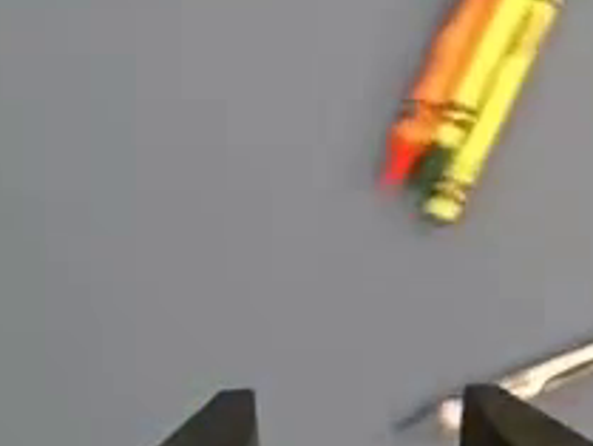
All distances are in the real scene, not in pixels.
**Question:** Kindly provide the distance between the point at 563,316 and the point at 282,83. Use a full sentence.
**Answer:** The distance separating the point at 563,316 and the point at 282,83 is roughly 4.5 inches.

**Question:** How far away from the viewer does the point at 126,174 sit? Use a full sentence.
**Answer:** The point at 126,174 lies at roughly 9.3 inches from the camera.

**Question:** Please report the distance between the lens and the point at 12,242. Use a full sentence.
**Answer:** The distance between the lens and the point at 12,242 is 9.0 inches.

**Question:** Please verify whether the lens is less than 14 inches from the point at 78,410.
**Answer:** Yes.

